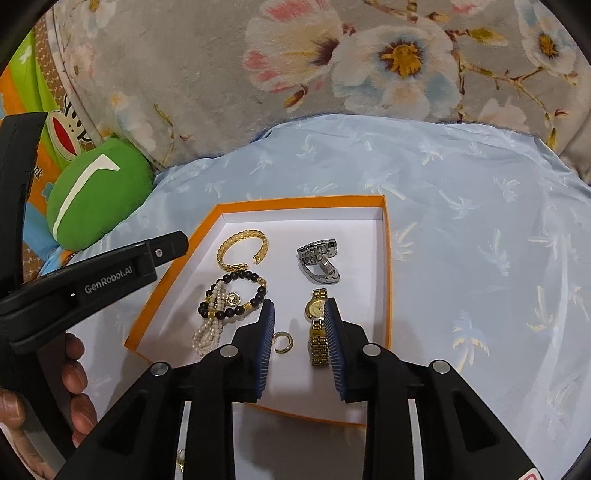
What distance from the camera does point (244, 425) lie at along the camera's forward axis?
4.62 inches

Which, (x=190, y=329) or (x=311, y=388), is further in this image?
(x=190, y=329)

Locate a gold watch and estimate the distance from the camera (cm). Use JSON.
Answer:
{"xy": [318, 324], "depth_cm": 16.5}

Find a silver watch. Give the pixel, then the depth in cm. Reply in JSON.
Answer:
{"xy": [321, 260], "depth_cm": 20.3}

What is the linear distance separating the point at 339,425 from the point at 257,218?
236 mm

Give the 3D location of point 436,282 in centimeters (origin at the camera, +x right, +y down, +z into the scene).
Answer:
(11.8, 3.4, 16.8)

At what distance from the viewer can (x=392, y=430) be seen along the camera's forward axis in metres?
0.04

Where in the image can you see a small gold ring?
(284, 341)

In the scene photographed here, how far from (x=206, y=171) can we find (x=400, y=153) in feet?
1.13

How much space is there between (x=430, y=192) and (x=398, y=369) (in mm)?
237

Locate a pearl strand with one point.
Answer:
(207, 335)

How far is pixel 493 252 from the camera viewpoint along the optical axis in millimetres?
165

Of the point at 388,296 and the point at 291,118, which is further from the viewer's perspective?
the point at 291,118

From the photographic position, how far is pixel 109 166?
0.43 metres

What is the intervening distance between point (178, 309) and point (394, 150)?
0.33 meters

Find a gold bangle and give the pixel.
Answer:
(235,239)

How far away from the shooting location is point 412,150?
27.7 centimetres

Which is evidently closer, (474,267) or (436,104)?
(474,267)

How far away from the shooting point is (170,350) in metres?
0.17

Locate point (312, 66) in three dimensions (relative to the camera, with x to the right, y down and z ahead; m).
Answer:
(0.027, -0.282, 0.298)

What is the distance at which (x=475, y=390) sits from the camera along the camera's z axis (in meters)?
0.09

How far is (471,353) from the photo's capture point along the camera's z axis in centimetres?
11.5

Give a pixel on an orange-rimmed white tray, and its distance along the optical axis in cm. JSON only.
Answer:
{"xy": [387, 238], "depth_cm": 18.5}
